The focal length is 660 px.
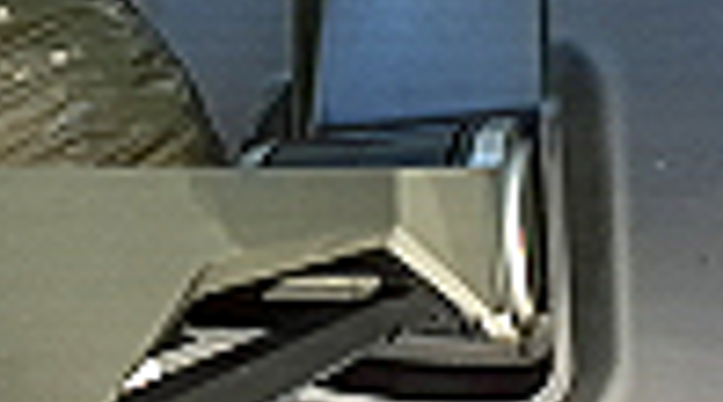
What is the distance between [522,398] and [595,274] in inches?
3.17

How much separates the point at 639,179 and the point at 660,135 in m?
0.027

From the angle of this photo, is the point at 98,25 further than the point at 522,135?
No

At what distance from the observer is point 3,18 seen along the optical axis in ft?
0.811

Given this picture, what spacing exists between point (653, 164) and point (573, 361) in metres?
0.118

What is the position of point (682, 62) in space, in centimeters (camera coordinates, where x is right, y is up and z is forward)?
(17.5, 7.6, 34.8)

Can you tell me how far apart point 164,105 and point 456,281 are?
143 millimetres

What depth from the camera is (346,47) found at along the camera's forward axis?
46.5 cm

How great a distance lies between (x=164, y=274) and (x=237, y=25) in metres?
0.388

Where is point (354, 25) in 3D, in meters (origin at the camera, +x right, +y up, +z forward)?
(-0.005, 0.124, 0.463)

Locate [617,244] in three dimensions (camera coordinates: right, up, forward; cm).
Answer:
(14.1, -2.4, 35.9)

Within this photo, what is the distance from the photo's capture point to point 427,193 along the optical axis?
0.897 feet

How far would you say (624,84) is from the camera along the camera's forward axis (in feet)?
1.172

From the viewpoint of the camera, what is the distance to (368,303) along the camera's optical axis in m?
0.260

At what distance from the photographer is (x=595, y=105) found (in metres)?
0.362

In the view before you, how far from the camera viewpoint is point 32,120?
0.239 meters

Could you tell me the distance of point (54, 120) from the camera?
24.3 centimetres

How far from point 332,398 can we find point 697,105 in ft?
0.946

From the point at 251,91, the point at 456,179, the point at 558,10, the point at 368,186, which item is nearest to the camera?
the point at 368,186

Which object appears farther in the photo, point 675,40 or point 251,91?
point 251,91

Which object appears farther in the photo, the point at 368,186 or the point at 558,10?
the point at 558,10

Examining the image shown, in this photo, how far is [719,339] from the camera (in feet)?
1.137

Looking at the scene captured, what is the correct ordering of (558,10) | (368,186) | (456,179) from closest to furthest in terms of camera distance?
(368,186), (456,179), (558,10)
